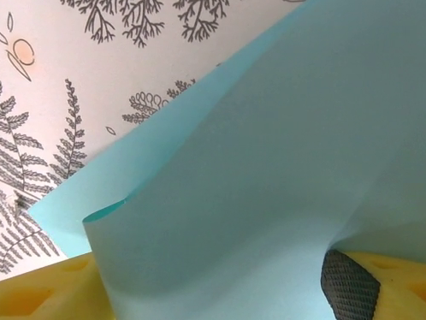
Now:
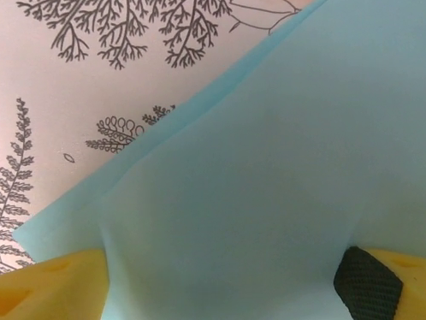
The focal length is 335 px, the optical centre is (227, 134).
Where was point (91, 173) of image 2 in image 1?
[129, 144]
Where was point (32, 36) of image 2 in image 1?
[69, 22]
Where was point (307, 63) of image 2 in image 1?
[327, 27]
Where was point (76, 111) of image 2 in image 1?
[111, 88]
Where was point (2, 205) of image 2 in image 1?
[66, 170]
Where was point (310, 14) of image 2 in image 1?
out of view
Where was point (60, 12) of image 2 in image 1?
out of view
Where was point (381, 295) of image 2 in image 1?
on the gripper
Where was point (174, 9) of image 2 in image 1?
out of view
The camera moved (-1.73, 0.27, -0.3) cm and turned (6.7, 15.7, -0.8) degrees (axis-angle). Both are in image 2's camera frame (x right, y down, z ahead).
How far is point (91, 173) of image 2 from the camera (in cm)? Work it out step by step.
Same point in image 1: (129, 144)
Lens distortion: small
Corrected for the turn = (129, 144) rotated by (-6.7, -15.7, 0.8) degrees = (15, 185)
Disparity in x = 15 - 91 = -76 px
Pixels from centre = 15 - 227 = -212 px
Depth = (focal length * move right - pixels from centre * move ahead) / disparity = (335 * (-1.73) - (-212) * (-0.3)) / (-76) = (-579.55 - 63.6) / (-76) = -643.15 / (-76) = 8.5 cm
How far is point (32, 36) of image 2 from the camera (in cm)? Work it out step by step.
Same point in image 1: (69, 22)
Lens distortion: small
Corrected for the turn = (69, 22) rotated by (-6.7, -15.7, 0.8) degrees = (-53, 44)
Disparity in x = -53 - 32 = -85 px
Pixels from centre = -53 - 227 = -280 px
Depth = (focal length * move right - pixels from centre * move ahead) / disparity = (335 * (-1.73) - (-280) * (-0.3)) / (-85) = (-579.55 - 84) / (-85) = -663.55 / (-85) = 7.8 cm
